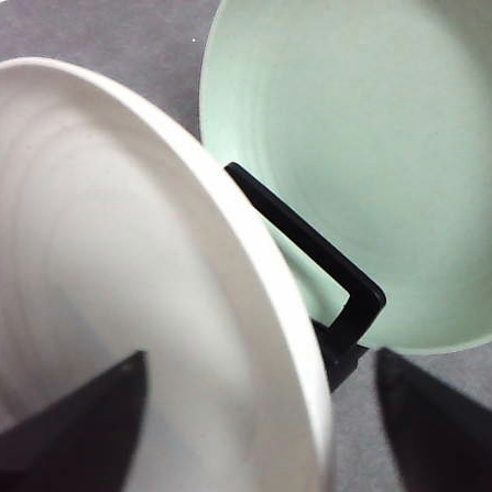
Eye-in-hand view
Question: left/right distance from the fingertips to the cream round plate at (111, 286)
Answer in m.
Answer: That's 0.056 m to the left.

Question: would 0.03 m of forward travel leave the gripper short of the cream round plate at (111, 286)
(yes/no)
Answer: Yes

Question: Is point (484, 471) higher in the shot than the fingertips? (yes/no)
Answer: No.

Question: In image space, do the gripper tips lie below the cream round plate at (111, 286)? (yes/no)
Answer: Yes.

